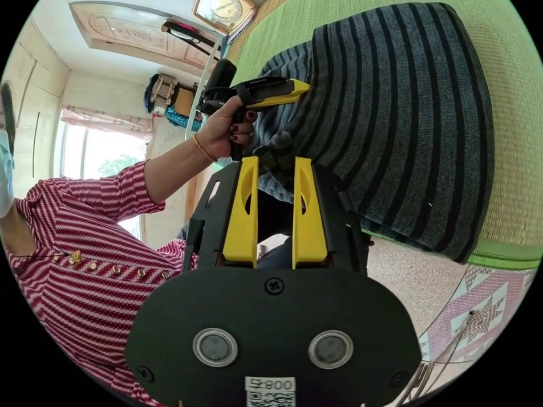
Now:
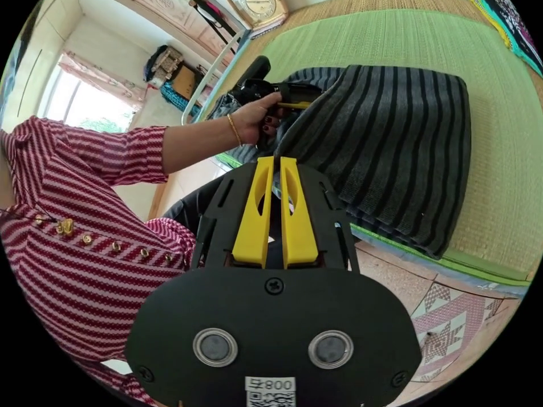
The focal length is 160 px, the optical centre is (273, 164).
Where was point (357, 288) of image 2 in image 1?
on the gripper
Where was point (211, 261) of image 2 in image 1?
on the gripper
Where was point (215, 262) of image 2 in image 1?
on the gripper
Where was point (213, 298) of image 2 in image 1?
on the gripper
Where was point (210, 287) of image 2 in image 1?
on the gripper
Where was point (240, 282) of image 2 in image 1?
on the gripper
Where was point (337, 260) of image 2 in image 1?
on the gripper
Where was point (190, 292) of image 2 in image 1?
on the gripper
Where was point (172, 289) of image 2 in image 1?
on the gripper
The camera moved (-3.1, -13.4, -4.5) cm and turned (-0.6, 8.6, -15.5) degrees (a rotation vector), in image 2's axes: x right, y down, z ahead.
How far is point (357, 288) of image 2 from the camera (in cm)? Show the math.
Same point in image 1: it moves with the camera, so can't triangulate
Depth ≈ 4.2 cm
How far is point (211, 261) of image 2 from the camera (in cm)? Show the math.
Same point in image 1: it moves with the camera, so can't triangulate
Depth ≈ 5.6 cm
